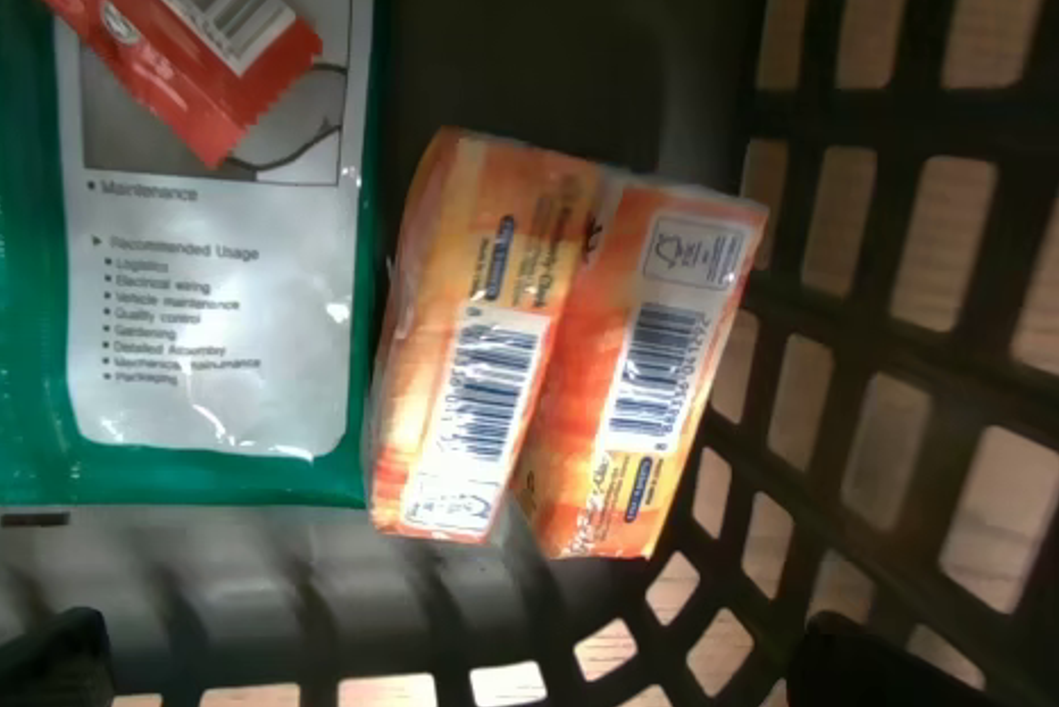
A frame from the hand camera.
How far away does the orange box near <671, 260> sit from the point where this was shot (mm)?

The orange box near <671, 260> has a depth from the camera of 133 millimetres.

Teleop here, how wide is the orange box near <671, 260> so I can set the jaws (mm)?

From the image, the width of the orange box near <671, 260> is estimated at 31 millimetres.

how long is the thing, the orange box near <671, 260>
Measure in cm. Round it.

Measured along its longest side, the orange box near <671, 260> is about 8 centimetres.

